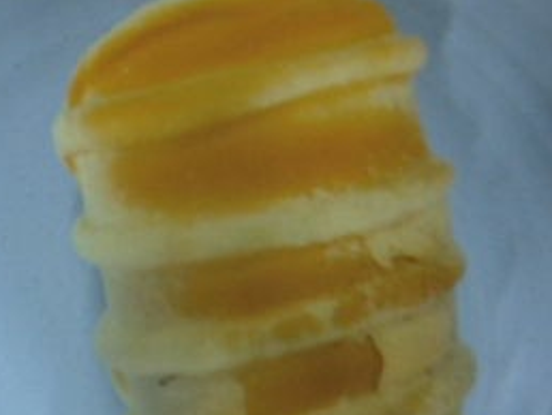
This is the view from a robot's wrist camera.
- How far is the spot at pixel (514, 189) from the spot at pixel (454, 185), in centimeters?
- distance from the spot at pixel (514, 189) to the spot at pixel (454, 185) is roughly 1.2 cm
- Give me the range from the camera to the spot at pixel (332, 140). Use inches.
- In camera coordinates, the spot at pixel (332, 140) has a depth of 6.3 in.
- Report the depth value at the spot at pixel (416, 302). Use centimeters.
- The z-distance from the camera to the spot at pixel (416, 302) is 16.5 cm.
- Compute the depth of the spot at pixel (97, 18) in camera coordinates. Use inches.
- Looking through the camera, the spot at pixel (97, 18) is about 7.1 in away.
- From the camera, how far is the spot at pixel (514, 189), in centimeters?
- Along the camera's viewing axis, the spot at pixel (514, 189) is 20.2 cm out.
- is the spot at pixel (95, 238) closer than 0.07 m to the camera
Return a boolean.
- false
